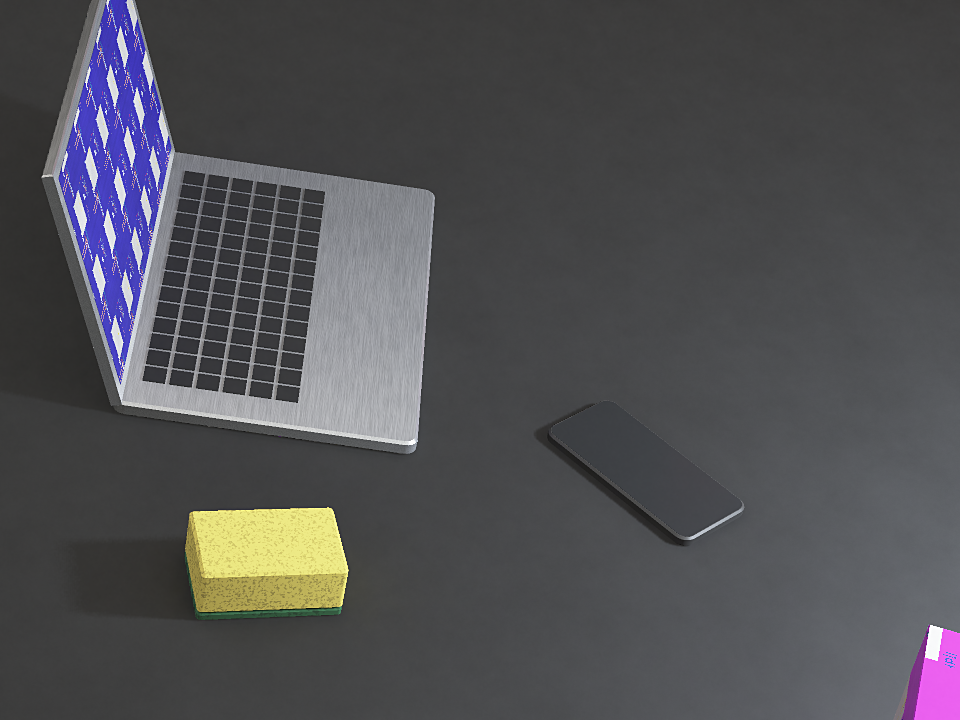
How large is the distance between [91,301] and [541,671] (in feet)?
1.30

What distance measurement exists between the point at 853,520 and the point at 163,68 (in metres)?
0.71

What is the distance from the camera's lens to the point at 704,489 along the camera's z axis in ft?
6.17

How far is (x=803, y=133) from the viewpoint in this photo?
7.510 feet

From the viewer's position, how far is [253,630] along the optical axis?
170.9 centimetres

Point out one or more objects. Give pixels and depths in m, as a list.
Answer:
- laptop (233,268): 1.985 m

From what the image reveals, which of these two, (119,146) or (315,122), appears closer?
(119,146)

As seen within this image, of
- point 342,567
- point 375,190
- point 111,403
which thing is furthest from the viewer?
point 375,190

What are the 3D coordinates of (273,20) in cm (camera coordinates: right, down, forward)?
(-17.9, -29.5, 229.2)

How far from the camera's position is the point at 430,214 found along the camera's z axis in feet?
6.83

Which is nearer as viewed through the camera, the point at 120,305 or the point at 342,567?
the point at 342,567

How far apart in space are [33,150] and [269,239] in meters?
0.21

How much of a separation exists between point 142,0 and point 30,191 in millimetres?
307

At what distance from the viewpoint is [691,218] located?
2159 millimetres

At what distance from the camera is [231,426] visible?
6.090 ft

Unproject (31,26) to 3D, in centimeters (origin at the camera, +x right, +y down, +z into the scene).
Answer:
(-37.8, -28.1, 222.3)

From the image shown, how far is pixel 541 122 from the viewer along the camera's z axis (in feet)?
7.33

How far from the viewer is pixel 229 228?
202.4 centimetres
